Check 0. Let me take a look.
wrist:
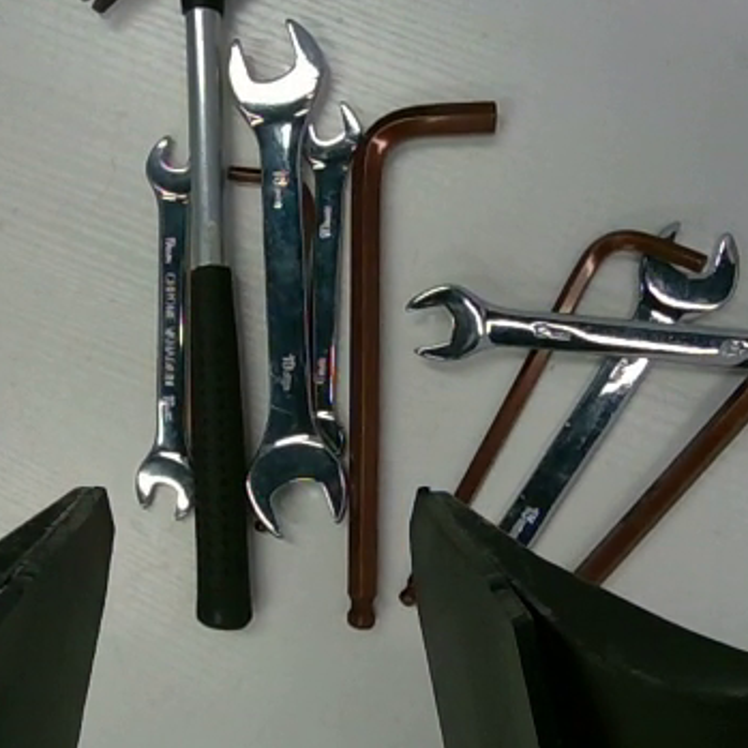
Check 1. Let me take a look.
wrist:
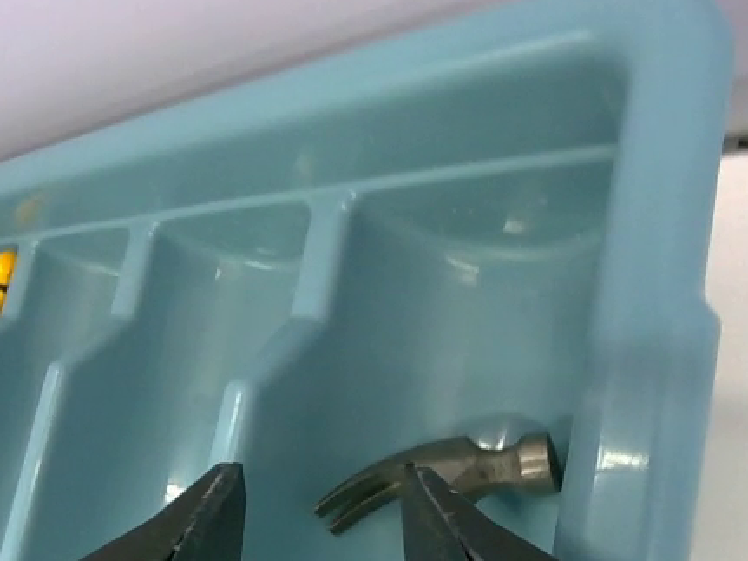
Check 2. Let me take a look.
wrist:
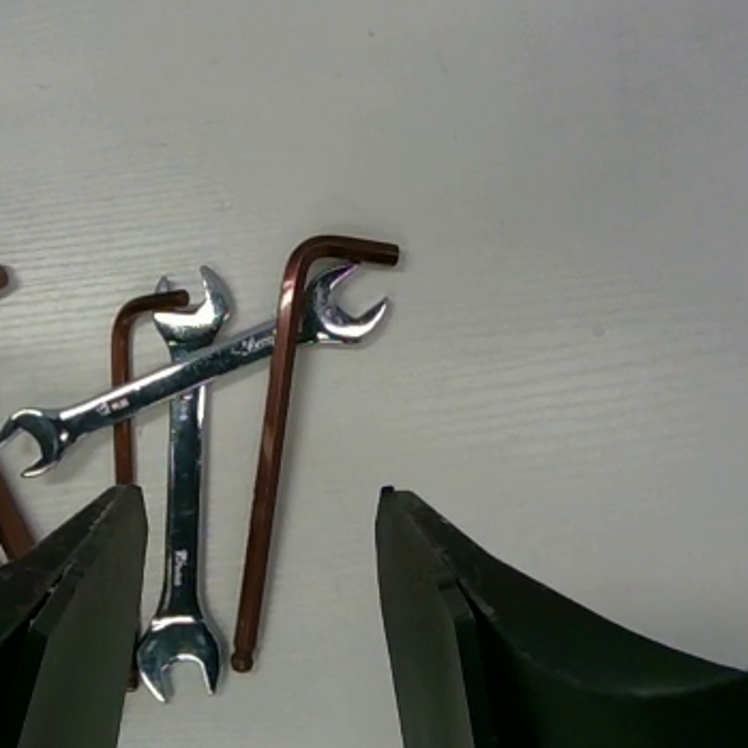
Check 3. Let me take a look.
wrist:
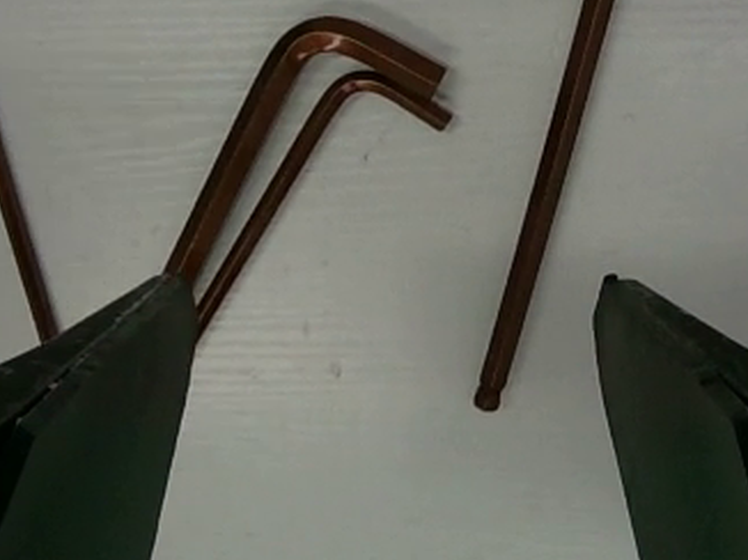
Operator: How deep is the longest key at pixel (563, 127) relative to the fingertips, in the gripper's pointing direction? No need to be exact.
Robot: 9 cm
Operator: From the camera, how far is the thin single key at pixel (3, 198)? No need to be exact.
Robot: 28 cm
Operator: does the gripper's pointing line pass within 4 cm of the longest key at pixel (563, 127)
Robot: no
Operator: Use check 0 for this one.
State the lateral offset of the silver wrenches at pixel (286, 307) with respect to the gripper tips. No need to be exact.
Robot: right: 1 cm
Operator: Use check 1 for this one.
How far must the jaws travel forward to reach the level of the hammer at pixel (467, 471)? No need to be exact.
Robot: 4 cm
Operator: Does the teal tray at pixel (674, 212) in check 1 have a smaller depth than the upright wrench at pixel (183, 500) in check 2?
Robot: yes
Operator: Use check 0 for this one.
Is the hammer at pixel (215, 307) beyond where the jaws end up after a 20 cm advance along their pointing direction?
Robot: no
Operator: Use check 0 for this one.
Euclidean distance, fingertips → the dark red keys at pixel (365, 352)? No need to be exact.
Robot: 14 cm
